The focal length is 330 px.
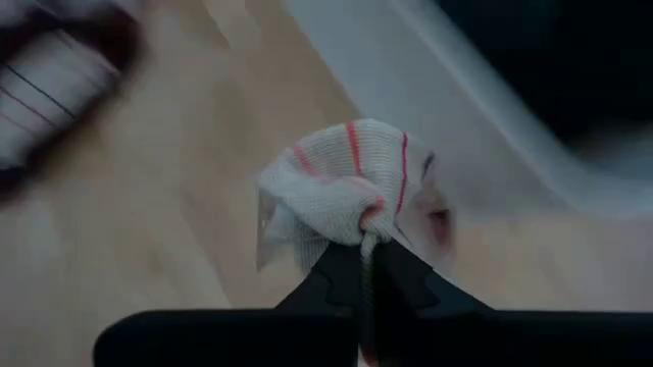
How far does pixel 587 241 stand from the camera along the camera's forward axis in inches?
11.24

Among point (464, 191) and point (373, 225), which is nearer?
point (373, 225)

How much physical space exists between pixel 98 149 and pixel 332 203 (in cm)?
35.5

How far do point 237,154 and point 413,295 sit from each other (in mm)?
294

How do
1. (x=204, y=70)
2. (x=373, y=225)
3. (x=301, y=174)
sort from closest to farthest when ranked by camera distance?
(x=373, y=225) → (x=301, y=174) → (x=204, y=70)

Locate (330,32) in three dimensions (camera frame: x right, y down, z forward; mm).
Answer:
(3, -163, 350)

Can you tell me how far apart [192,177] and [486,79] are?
30.8 cm

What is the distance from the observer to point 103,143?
34.8cm

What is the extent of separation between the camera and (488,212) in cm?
29.8

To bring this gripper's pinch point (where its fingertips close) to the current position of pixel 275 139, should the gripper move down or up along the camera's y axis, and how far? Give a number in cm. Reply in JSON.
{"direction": "up", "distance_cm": 6.5}

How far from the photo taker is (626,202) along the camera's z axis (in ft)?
0.942

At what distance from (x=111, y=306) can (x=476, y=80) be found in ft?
1.366

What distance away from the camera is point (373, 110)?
0.328 m

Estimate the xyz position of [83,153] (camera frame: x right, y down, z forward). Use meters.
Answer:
(-0.259, -0.034, 0.348)

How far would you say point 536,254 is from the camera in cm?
28.7

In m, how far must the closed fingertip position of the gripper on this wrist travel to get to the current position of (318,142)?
0.035

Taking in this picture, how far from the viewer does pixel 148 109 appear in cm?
35.2

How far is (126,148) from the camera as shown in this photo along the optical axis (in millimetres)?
344

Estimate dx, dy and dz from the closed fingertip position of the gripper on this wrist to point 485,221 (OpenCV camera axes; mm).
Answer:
(132, 14, 188)

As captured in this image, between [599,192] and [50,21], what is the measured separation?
566mm

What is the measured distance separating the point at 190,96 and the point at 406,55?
0.756 feet

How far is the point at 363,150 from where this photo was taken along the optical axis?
106 millimetres

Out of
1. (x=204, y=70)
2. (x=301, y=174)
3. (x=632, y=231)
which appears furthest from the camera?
(x=204, y=70)

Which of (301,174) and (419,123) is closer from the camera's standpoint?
(301,174)

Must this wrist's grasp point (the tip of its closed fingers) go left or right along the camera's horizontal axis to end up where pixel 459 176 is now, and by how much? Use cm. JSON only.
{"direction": "right", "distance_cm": 11.3}

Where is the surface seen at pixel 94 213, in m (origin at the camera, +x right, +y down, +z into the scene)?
(-0.236, 0.028, 0.333)
